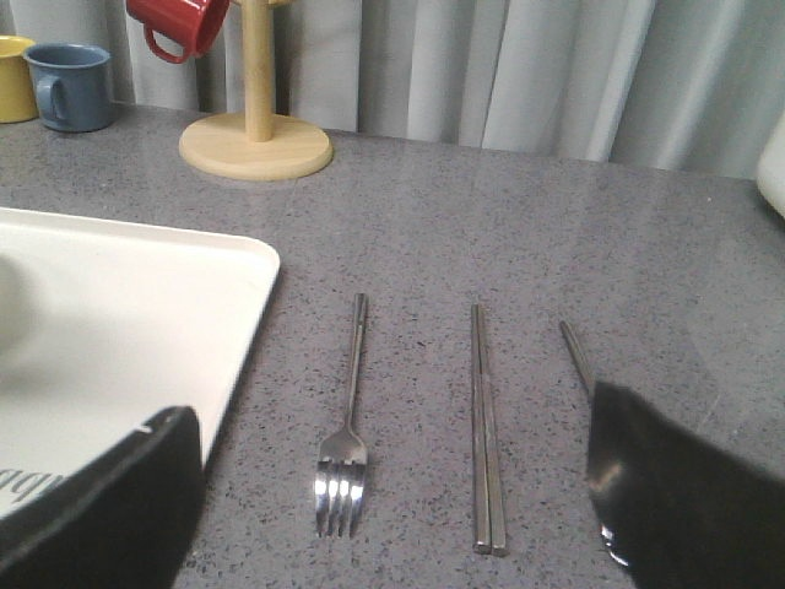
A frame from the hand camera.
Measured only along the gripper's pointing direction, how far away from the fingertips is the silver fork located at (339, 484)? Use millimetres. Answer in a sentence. The silver fork located at (339, 484) lies ahead of the gripper tips, along the gripper axis, by 146 mm.
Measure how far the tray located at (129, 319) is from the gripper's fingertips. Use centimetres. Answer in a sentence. Right now, the tray located at (129, 319) is 31.1 cm from the gripper tips.
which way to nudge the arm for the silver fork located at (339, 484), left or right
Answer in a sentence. To grasp the silver fork located at (339, 484), the jaws have to slide left.
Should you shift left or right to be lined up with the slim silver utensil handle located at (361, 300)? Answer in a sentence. With the gripper as reference, the slim silver utensil handle located at (361, 300) sits to the left.
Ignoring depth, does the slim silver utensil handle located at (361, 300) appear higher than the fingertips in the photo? Yes.
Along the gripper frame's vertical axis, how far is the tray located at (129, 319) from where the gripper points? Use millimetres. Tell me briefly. The gripper should go 85 mm down.
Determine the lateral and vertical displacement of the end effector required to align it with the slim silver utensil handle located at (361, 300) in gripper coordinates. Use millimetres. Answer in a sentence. It's 24 mm left and 90 mm down in the gripper's frame.
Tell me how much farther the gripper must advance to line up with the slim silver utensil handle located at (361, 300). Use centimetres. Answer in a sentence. Along where the gripper points, the separation between its tips and the slim silver utensil handle located at (361, 300) is 29.3 cm.
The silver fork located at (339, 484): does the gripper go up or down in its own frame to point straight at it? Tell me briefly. Go down.
